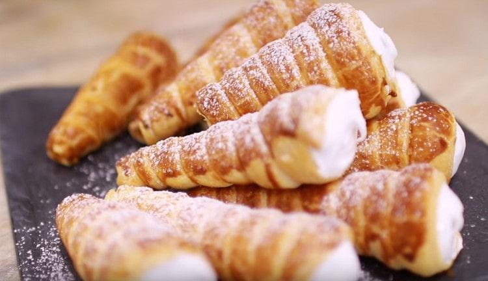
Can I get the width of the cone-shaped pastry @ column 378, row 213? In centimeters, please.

3.6cm.

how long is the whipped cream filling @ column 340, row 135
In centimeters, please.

3.9cm.

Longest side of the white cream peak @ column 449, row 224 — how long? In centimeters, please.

3.4cm.

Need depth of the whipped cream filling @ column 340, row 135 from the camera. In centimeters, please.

36.1cm.

